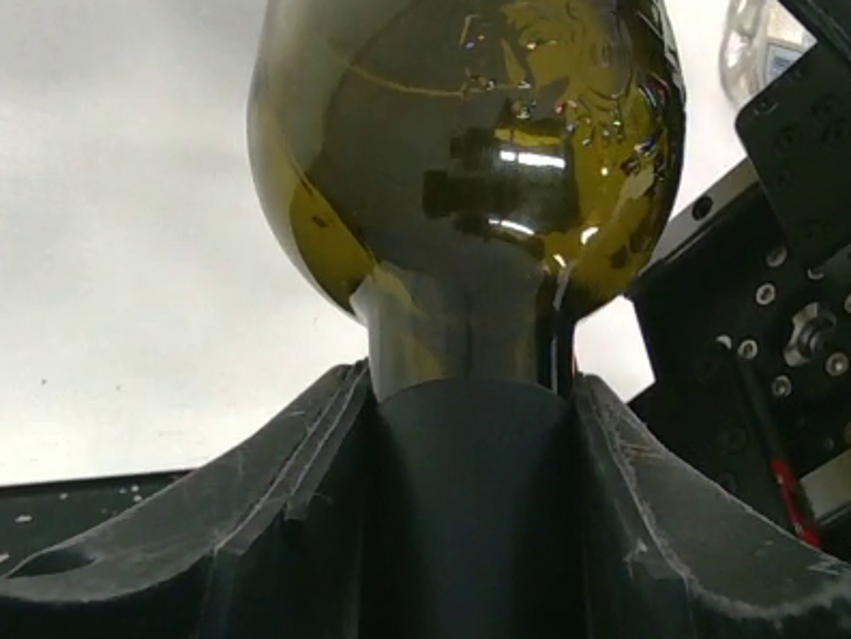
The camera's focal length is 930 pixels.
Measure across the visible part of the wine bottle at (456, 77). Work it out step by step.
Physical size ~ 6.6 cm
Edge pixels: (254, 77), (680, 77)
Size in pixels = 680 - 254 = 426 px
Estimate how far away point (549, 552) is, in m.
0.11
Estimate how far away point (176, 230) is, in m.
0.30
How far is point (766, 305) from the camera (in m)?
0.20
